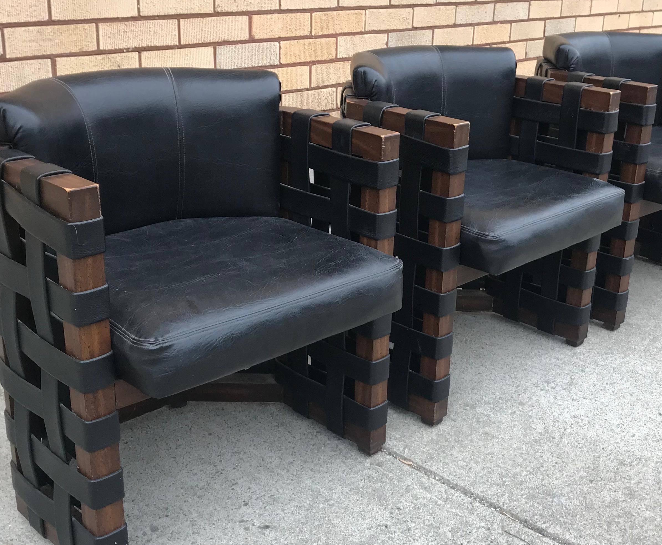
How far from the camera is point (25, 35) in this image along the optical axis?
7.68ft

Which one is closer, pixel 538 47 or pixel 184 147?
pixel 184 147

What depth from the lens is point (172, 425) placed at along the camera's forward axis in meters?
2.31

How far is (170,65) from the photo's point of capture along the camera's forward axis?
269 cm

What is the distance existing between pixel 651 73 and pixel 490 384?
1.62 m

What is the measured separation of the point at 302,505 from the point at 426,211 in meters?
0.78

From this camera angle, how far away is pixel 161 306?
1.63 metres

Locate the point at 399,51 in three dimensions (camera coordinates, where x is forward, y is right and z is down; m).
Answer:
(2.52, 0.20, -0.64)

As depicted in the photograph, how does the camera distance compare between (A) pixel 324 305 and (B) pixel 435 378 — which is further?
(B) pixel 435 378

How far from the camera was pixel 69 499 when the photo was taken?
1.72 metres

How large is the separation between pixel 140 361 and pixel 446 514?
0.81 metres

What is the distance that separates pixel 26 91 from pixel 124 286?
475mm

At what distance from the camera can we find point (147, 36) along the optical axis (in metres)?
2.59

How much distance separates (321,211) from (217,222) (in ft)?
0.83

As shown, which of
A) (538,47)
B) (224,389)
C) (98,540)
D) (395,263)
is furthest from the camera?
(538,47)

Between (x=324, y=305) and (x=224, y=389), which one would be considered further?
(x=224, y=389)

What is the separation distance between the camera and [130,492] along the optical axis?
2028 millimetres

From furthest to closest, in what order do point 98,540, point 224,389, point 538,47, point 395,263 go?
point 538,47, point 224,389, point 395,263, point 98,540

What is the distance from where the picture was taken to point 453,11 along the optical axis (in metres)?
3.56

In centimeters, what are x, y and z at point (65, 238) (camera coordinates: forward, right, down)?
(148, -44, -6)

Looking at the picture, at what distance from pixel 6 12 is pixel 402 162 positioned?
1.08 m

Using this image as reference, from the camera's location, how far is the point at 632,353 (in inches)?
108

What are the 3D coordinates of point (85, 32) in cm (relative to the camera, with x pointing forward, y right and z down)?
(246, -67, -66)
